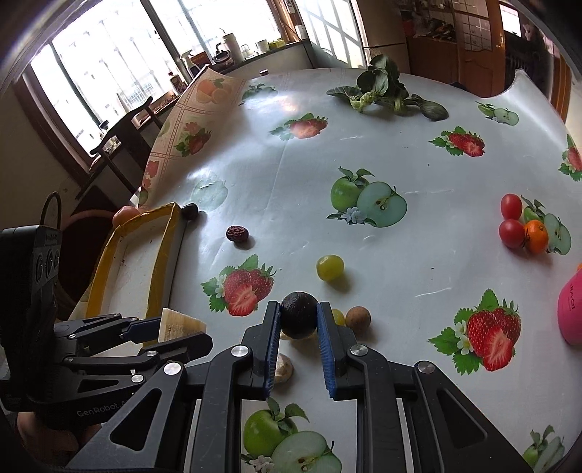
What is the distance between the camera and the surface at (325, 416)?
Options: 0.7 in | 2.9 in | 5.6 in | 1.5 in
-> 5.6 in
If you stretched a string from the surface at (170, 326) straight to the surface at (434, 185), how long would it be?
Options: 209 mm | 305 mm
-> 305 mm
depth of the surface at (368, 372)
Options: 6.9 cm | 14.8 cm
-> 6.9 cm
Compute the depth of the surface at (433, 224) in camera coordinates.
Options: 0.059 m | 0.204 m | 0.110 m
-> 0.204 m
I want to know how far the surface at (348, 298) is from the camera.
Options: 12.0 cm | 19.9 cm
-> 19.9 cm
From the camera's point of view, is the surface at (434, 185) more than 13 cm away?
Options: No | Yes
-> Yes
